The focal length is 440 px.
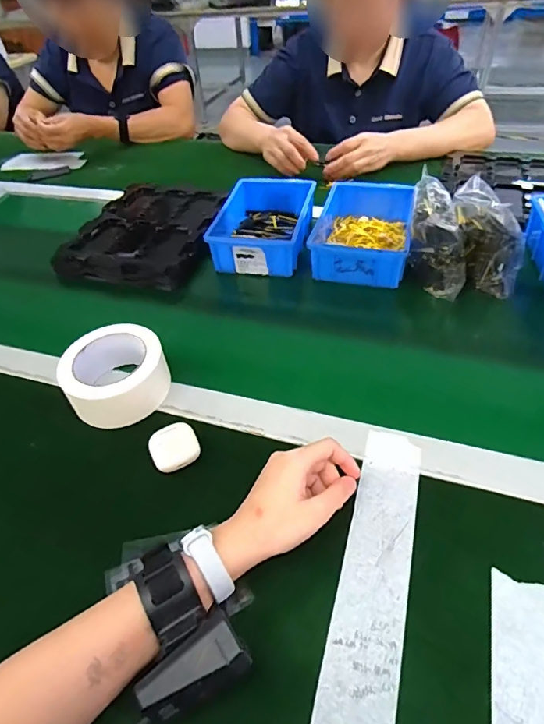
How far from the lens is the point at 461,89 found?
971 mm

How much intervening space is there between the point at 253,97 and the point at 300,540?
108.6 centimetres

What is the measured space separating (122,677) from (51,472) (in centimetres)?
23.1

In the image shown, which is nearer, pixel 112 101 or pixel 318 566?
pixel 318 566

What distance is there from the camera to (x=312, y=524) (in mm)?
356

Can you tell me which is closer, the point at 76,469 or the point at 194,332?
the point at 76,469

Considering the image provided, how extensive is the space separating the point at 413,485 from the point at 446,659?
0.431 ft

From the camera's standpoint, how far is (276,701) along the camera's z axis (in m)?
0.313

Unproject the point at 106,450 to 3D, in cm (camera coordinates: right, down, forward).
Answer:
(-18.4, 9.7, 48.8)

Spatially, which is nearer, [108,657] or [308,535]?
[108,657]

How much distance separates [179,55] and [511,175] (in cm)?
89.1

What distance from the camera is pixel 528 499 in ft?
1.287

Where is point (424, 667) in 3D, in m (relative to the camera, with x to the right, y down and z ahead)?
(0.106, 0.211, 0.319)

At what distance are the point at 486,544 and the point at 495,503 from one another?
3.7 cm

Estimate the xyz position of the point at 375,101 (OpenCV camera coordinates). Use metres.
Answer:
(0.243, -0.614, 1.009)

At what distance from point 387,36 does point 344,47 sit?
94mm

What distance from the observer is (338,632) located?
0.338 m

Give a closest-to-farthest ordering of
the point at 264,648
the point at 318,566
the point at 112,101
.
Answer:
the point at 264,648 < the point at 318,566 < the point at 112,101

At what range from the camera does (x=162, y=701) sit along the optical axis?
28.4 cm

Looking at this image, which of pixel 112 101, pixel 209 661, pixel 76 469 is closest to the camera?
pixel 209 661

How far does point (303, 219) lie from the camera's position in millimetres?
664

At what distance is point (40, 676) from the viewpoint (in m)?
0.285

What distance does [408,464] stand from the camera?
42.7cm
